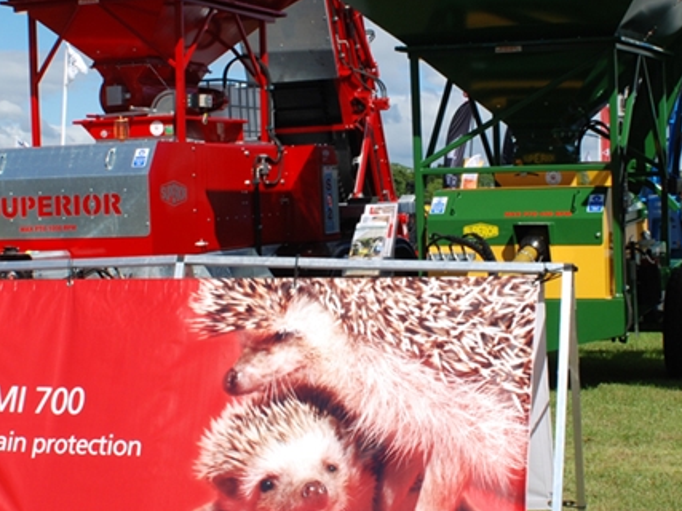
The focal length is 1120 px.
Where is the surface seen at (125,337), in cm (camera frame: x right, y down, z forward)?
(-96, 37, 498)

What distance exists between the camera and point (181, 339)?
193 inches

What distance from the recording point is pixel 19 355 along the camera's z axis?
511cm

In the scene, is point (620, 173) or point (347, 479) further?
point (620, 173)

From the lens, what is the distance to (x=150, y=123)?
9464 millimetres

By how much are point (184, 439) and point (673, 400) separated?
4.75 metres

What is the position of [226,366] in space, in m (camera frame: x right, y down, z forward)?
(-0.49, 0.48, 4.82)

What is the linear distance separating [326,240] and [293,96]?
324cm

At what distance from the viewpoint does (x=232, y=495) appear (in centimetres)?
469

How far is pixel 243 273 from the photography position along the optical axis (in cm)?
936

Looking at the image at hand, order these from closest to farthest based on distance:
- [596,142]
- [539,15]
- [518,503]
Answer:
1. [518,503]
2. [539,15]
3. [596,142]

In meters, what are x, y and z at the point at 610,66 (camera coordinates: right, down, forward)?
(2.06, -1.45, 8.68)

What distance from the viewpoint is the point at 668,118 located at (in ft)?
33.4

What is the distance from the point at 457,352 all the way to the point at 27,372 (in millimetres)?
1968

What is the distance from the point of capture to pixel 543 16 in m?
8.35

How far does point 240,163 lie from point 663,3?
363cm

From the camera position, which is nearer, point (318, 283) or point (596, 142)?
point (318, 283)

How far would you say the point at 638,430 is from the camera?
7336mm

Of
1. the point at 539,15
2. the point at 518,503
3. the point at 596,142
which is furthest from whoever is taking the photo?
the point at 596,142

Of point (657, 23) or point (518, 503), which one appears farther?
point (657, 23)

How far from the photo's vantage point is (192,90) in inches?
388

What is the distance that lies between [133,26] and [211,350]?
5305 millimetres

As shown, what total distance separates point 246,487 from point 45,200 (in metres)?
4.58
